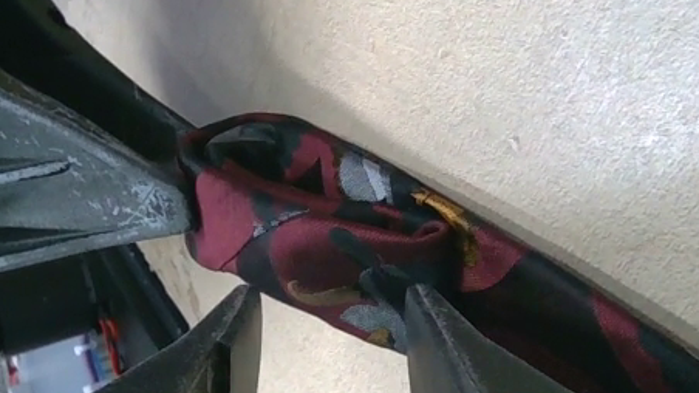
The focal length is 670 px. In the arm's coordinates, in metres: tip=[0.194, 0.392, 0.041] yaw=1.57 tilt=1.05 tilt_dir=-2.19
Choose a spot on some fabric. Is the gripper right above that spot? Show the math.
Fabric: pixel (330, 229)
Where the gripper would land: (360, 289)
Offset right in the image ~ -0.009 m
Offset up in the image ~ 0.012 m
Image right, in the arm's axes = (cos(yaw), sin(yaw)) = (cos(1.57), sin(1.57)) = (0.001, 1.000)
Image up, in the arm's axes = (-sin(yaw), cos(yaw)) = (-1.000, 0.001)
Move = offset right * image right + offset up * image up = -0.009 * (0.001, 1.000) + 0.012 * (-1.000, 0.001) = (-0.012, -0.009) m
Goal = tip + move = (0.194, 0.392) + (-0.012, -0.009) = (0.182, 0.383) m
Distance to move = sqrt((-0.012)**2 + (-0.009)**2) = 0.015 m
Lined up (within 0.02 m)? 0.015 < 0.02, so yes
